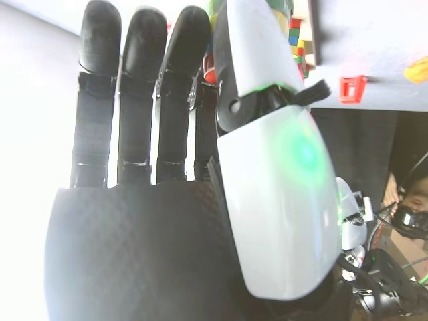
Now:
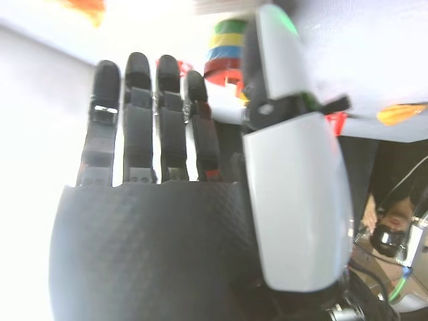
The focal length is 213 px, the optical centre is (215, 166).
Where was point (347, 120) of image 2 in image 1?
[367, 86]
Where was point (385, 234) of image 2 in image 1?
[407, 215]
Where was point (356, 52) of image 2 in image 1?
out of view
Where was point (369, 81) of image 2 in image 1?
[399, 22]
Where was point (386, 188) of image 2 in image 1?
[406, 166]
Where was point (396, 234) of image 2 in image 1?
[419, 215]
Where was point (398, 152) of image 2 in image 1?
[419, 127]
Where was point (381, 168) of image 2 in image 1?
[401, 144]
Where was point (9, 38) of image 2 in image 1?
out of view
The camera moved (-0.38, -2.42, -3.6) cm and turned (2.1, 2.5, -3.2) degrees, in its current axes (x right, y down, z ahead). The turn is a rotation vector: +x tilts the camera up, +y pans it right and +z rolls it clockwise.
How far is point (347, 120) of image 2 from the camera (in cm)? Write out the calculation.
In image 1: (367, 86)
Lens distortion: too large to triangulate
Estimated depth ≈ 46.6 cm
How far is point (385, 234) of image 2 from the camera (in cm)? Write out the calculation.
In image 1: (407, 215)
Lens distortion: too large to triangulate
Estimated depth ≈ 95.2 cm
